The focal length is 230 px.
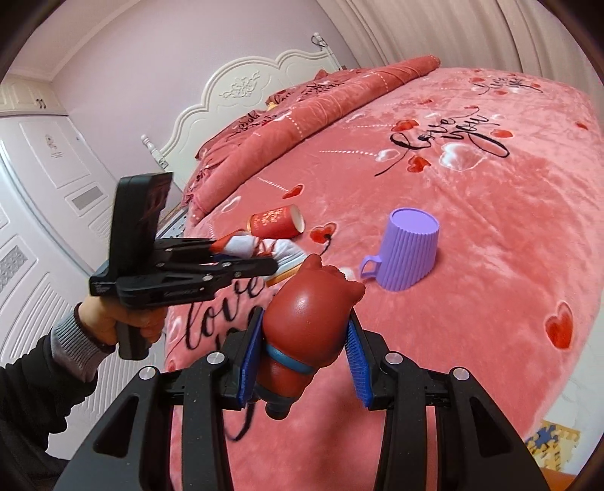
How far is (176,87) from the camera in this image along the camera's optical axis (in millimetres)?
1329

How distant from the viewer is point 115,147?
1.351 meters

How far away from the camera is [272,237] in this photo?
0.382 m

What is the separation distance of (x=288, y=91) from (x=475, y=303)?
2032mm

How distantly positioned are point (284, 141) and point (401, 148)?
0.516 meters

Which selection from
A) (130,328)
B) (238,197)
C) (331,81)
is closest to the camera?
(130,328)

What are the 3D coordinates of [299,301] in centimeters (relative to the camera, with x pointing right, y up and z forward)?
(-0.1, -1.9, 9.9)

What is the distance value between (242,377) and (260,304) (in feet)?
0.866

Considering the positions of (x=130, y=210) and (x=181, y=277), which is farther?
(x=181, y=277)

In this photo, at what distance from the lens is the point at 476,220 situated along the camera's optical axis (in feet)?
0.739

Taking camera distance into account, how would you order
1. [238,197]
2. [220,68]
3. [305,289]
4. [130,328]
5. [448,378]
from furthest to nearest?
[220,68]
[238,197]
[130,328]
[305,289]
[448,378]

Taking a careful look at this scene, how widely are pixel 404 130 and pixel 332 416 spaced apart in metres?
0.615

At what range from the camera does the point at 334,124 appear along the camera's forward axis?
0.844m

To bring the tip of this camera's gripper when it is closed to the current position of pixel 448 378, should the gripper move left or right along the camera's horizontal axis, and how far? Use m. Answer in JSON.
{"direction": "right", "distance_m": 0.050}

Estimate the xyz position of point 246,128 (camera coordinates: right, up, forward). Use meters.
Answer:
(-0.327, 0.770, 1.233)

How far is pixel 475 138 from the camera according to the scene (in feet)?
1.060

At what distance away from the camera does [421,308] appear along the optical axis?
20.0cm

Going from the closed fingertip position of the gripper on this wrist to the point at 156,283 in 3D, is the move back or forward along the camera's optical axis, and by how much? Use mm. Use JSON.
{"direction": "forward", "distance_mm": 23}

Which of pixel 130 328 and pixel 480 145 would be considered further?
pixel 480 145

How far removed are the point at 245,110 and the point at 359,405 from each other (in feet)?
6.876

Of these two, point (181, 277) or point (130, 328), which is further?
point (130, 328)

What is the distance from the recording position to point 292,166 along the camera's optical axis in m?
0.691

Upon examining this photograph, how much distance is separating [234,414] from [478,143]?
58.4 cm

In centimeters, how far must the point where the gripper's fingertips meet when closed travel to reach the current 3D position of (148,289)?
11.6

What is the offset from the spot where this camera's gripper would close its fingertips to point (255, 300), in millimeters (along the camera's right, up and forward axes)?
(-70, -29, 215)

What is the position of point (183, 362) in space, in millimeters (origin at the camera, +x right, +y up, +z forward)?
(-194, -174, 322)

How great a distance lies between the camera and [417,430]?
0.042m
